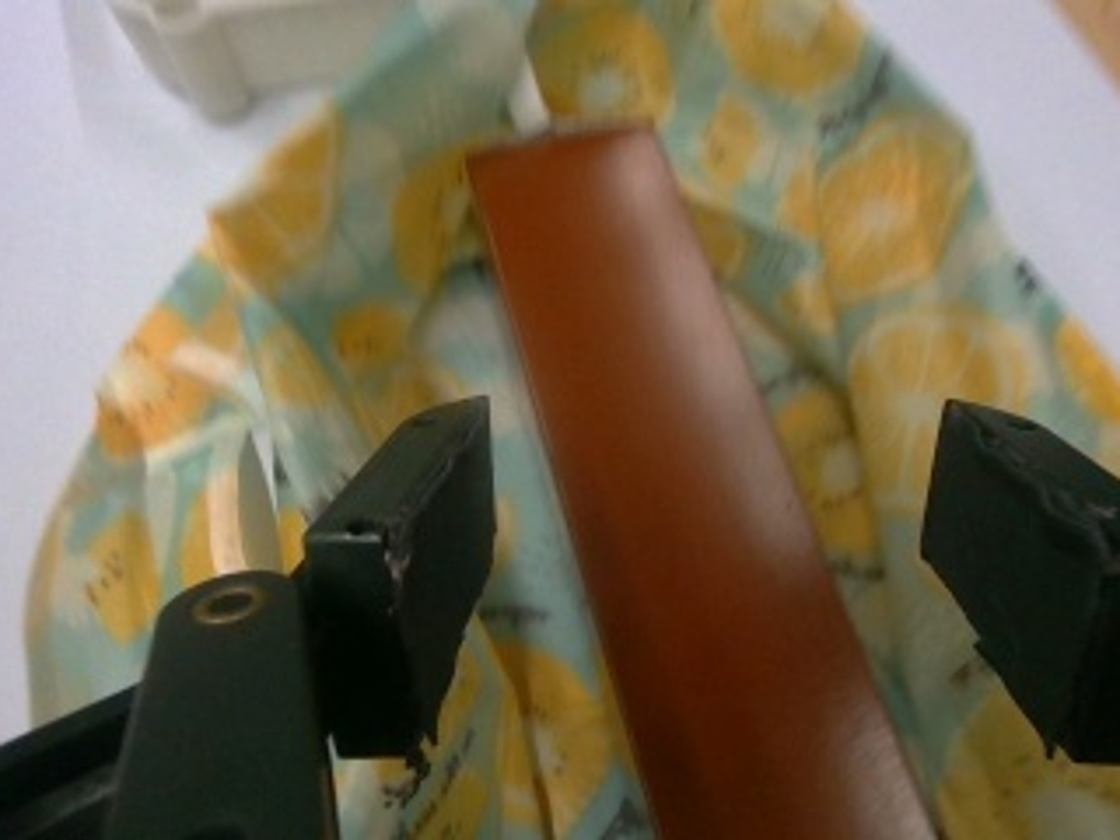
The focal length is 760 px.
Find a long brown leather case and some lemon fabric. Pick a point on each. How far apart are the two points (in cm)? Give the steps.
Long brown leather case: pixel (754, 712), depth ≈ 14.1 cm
Lemon fabric: pixel (323, 323), depth ≈ 17.2 cm
Gap across the image ≈ 12.0 cm
Depth gap = 17.2 − 14.1 = 3.1 cm
Straight-line distance = √(gap across the image² + depth gap²) = √(12.0² + 3.1²) = 12.4 cm
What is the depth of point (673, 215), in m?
0.18
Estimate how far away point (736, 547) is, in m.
0.15
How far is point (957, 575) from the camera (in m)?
0.09
